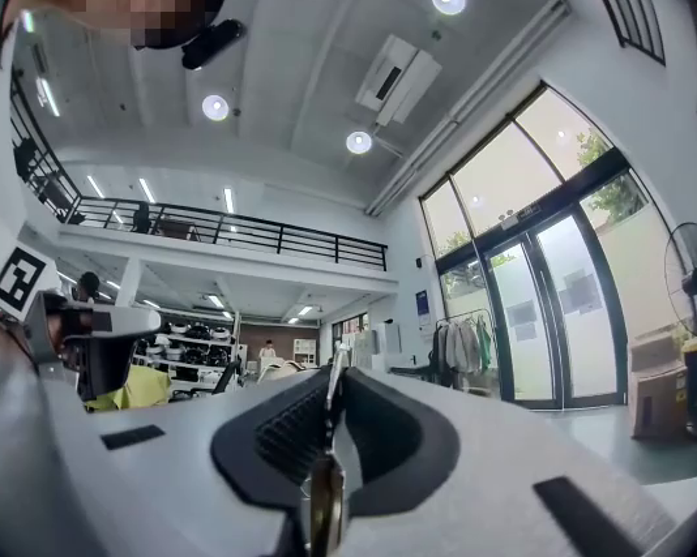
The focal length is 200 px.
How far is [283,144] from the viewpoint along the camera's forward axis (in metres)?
4.229

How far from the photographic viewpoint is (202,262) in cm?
282.0

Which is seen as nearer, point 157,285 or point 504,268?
point 504,268

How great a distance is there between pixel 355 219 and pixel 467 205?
2.613 metres

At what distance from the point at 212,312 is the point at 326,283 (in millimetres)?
5063

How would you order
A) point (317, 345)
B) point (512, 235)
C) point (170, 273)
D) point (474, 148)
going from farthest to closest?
point (317, 345) > point (170, 273) > point (474, 148) > point (512, 235)

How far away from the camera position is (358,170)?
15.997 feet

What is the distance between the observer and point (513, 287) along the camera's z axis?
7.650 feet

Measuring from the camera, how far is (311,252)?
3.898 metres

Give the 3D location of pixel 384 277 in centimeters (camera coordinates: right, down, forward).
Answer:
(77.5, -2.7, 420.1)

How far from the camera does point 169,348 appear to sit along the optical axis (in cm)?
234.0

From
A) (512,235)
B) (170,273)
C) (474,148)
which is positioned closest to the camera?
(512,235)

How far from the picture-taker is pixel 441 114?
3062mm

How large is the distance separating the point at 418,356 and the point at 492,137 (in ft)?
13.694

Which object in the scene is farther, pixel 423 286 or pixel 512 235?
pixel 423 286

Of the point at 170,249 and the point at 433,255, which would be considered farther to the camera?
the point at 433,255

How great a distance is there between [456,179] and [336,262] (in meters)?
2.989

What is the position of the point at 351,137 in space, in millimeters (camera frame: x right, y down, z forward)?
(89, -2723, 3297)

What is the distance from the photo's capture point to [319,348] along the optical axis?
7478 millimetres

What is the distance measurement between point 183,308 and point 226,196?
448.0 cm

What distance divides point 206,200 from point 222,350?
4364mm

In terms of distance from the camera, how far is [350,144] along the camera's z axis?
341.5 cm

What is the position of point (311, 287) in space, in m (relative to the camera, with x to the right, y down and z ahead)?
(-0.808, 0.201, 4.210)
